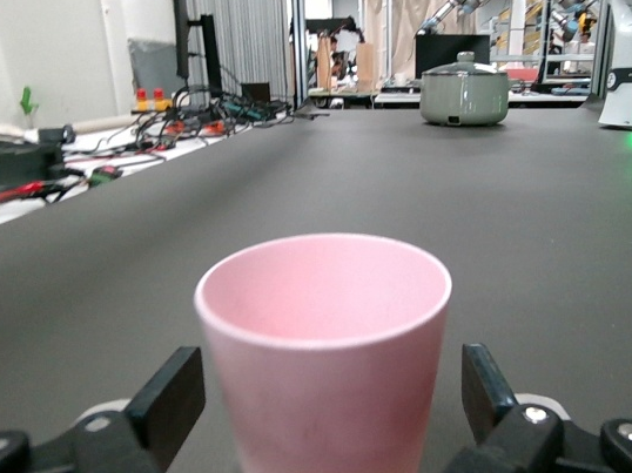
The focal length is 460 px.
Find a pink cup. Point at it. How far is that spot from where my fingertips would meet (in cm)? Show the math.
Where the fingertips would meet: pixel (335, 377), depth: about 16.4 cm
Pink cup: pixel (322, 323), depth: about 15.8 cm
Ahead = object depth - fingertip depth = 15.8 - 16.4 = -0.6 cm
Right of the fingertips: about -0.4 cm
Down from the fingertips: about -2.1 cm
Total distance = sqrt(ahead^2 + right^2 + down^2) = sqrt((-0.6)^2 + (-0.4)^2 + (-2.1)^2) = 2.2 cm
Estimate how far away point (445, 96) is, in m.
1.219
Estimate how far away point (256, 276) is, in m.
0.147
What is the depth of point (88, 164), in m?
0.807
